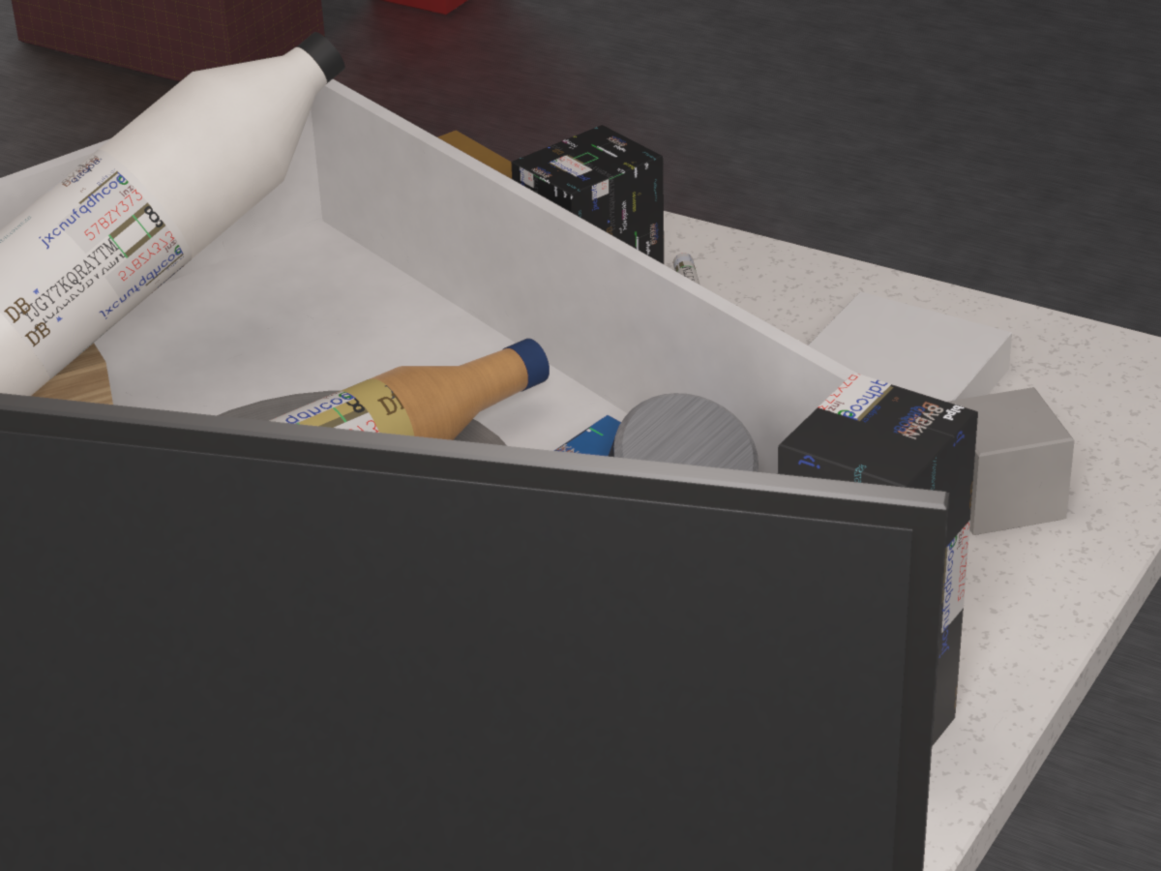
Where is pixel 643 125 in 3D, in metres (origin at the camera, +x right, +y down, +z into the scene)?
(0.090, -0.442, 3.373)

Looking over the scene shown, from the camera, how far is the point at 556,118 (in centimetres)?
340.0

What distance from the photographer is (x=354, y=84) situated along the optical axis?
3.513m

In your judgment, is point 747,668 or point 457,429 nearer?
point 747,668

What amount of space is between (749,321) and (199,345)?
0.420m

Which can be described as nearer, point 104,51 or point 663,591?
point 663,591

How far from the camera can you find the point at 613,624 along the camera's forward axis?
69.9 cm

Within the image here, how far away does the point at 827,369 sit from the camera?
52.69 inches

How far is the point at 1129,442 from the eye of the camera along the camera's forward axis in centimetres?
147.9

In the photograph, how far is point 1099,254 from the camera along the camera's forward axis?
3.032m

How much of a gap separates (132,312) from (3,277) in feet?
0.801

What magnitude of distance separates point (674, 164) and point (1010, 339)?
177.1 cm

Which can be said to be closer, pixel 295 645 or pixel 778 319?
pixel 295 645

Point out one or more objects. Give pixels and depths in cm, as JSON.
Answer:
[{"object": "bottle", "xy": [148, 205], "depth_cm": 142.4}]

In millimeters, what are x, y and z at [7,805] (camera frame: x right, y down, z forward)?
(-195, 126, 804)

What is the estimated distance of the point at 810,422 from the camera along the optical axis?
45.43 inches

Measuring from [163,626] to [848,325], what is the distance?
2.864ft

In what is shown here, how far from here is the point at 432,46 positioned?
361.4 cm
